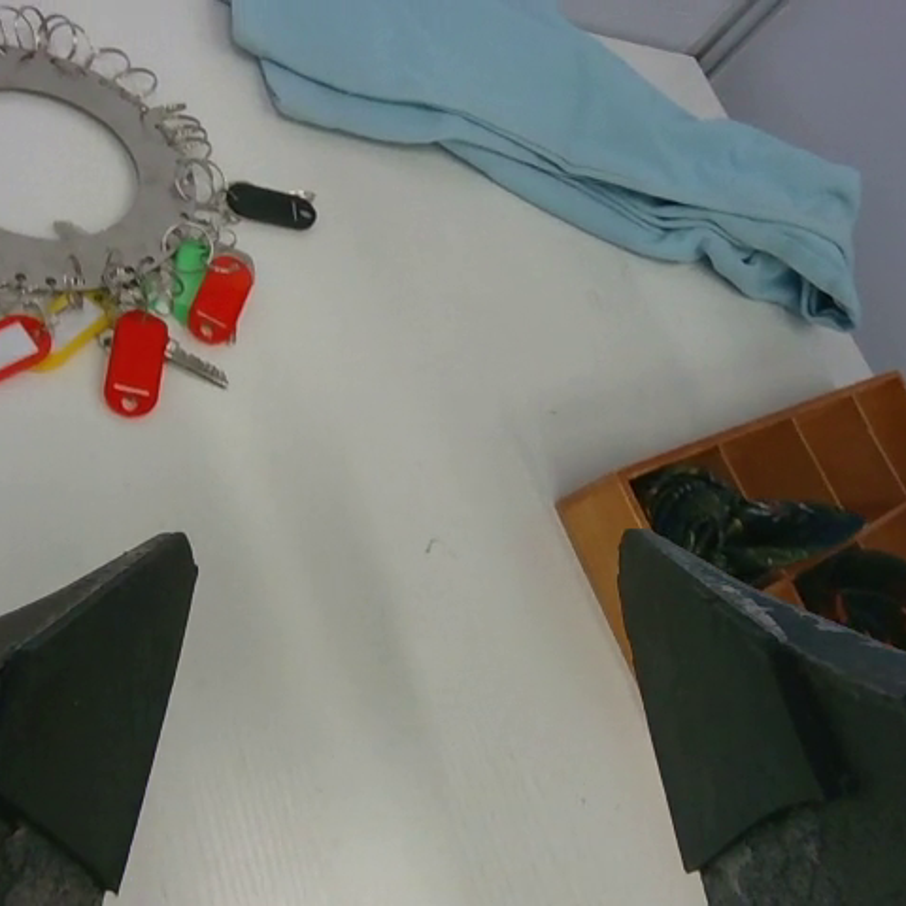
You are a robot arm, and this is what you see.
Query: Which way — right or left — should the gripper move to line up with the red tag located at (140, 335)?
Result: left
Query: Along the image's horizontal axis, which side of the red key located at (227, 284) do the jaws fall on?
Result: right
